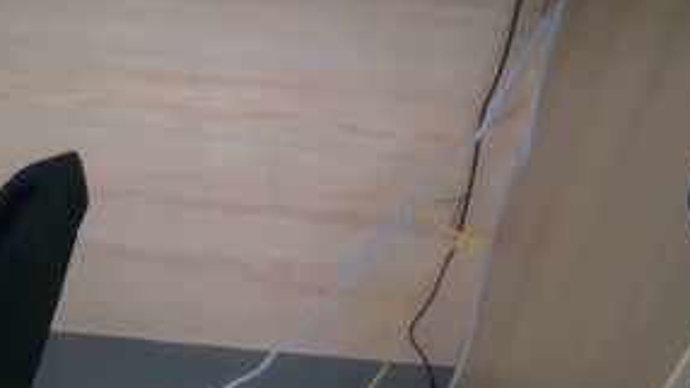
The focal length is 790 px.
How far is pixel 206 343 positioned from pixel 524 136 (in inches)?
25.51

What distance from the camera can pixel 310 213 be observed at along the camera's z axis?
111.1cm

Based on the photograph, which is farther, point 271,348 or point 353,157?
point 271,348

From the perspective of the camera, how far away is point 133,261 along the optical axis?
119.9cm

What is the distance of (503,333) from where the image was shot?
1014mm

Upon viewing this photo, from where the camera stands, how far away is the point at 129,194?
3.615 ft

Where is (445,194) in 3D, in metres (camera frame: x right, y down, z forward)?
(0.134, -0.001, 1.062)

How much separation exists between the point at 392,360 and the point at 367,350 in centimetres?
4.7

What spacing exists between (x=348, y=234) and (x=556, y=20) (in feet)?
1.383

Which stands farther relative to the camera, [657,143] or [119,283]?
[119,283]

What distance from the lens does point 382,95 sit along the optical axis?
97.1cm

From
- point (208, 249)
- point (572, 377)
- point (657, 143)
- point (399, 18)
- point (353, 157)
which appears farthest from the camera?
point (208, 249)

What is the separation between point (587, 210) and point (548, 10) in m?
0.253

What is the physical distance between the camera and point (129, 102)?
996 mm

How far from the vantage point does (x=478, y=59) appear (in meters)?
0.929

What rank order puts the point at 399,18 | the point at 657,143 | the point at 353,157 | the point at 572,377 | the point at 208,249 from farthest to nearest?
the point at 208,249
the point at 353,157
the point at 399,18
the point at 572,377
the point at 657,143

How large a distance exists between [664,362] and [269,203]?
65.0 centimetres

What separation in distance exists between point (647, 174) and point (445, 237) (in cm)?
52.4

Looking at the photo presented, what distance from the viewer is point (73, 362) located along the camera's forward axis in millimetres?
1280

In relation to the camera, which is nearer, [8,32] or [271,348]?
[8,32]

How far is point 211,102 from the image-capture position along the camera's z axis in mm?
991

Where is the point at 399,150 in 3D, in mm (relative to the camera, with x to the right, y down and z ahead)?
(71, -56, 1027)

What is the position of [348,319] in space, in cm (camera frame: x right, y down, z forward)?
(0.8, 19.5, 125.3)
